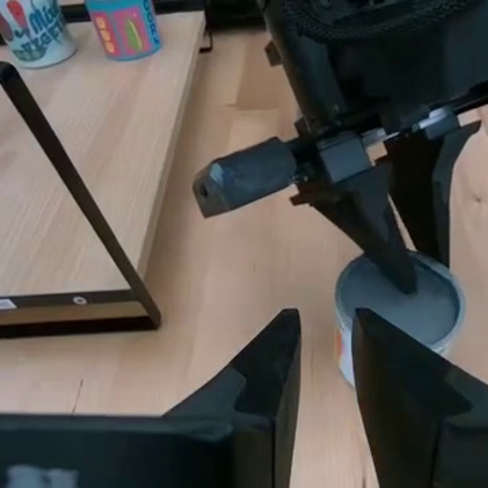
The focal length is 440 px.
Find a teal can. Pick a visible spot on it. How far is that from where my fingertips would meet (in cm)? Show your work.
Where the fingertips would meet: at (323, 325), depth ≈ 11.0 cm
Teal can: at (130, 27), depth ≈ 43.1 cm
Forward = object depth - fingertip depth = 43.1 - 11.0 = 32.1 cm
Right of the fingertips ≈ -16.1 cm
Down from the fingertips ≈ -23.7 cm
Total distance = √(forward² + right² + down²) = √(32.1² + (-16.1)² + (-23.7)²) = 43.0 cm
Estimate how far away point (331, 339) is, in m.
0.278
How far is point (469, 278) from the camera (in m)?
0.297
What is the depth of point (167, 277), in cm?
31.8
